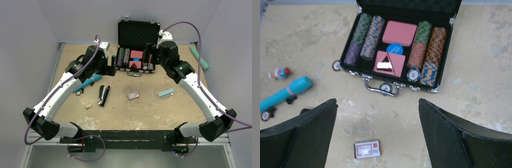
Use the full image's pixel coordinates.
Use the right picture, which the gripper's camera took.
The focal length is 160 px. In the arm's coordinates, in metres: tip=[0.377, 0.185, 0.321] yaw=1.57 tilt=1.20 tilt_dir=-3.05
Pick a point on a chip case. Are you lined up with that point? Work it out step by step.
Chip case: pixel (375, 74)
Going straight down, the gripper lands at: (403, 132)
Offset right in the picture ≈ -0.064 m
Offset up in the picture ≈ 0.154 m
Picture right, in the arm's axes = (cos(yaw), sin(yaw)) = (cos(1.57), sin(1.57)) = (0.001, 1.000)
Picture up, in the arm's axes = (-sin(yaw), cos(yaw)) = (-1.000, 0.001)
Move = offset right · picture right + offset up · picture up = -0.064 · (0.001, 1.000) + 0.154 · (-1.000, 0.001) = (-0.154, -0.064) m
Goal = tip + move = (0.377, 0.185) + (-0.154, -0.064) = (0.223, 0.121) m
Length of the move = √((-0.154)² + (-0.064)²) = 0.167 m
Lined up (within 0.02 m)? 0.167 ≥ 0.02, so no
